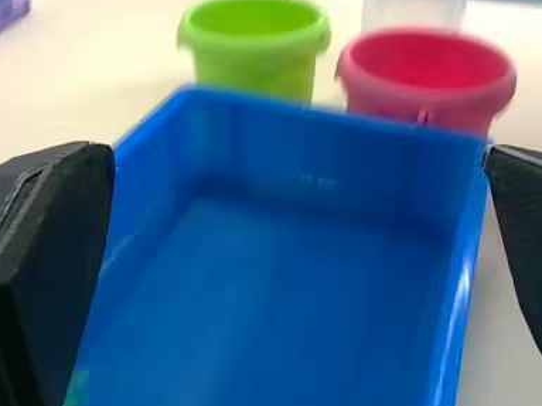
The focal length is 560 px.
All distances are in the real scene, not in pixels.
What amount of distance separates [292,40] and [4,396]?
0.343 metres

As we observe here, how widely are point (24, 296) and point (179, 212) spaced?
29.6 cm

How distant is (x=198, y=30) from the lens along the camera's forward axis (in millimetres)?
409

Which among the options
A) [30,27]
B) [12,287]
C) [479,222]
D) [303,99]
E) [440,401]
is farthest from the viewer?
[30,27]

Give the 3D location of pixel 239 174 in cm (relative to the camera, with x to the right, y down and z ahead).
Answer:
(-2.0, -1.9, 36.0)

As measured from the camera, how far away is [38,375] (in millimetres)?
66

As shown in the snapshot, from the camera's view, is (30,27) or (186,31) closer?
(186,31)

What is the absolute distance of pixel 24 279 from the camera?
6.1cm

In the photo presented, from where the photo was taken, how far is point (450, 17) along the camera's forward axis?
47.3 centimetres

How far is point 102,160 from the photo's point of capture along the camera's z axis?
9.2cm

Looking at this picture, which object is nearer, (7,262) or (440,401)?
(7,262)

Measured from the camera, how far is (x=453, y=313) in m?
0.207

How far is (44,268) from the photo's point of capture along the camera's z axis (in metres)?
0.066

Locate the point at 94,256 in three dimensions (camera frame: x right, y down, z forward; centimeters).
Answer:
(-2.8, 0.8, 8.7)

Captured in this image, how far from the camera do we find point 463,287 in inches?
8.49

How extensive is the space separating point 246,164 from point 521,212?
27.4 centimetres

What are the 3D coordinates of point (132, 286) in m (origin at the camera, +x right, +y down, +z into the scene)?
(-0.077, 0.046, 0.310)

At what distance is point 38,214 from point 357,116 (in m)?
0.266

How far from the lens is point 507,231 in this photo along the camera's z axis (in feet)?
0.303

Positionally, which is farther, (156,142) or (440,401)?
(156,142)

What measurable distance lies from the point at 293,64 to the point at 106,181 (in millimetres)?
307

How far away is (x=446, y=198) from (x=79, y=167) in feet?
0.868

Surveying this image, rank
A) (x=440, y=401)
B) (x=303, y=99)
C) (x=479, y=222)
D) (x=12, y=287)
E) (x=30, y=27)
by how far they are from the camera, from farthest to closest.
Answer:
(x=30, y=27), (x=303, y=99), (x=479, y=222), (x=440, y=401), (x=12, y=287)
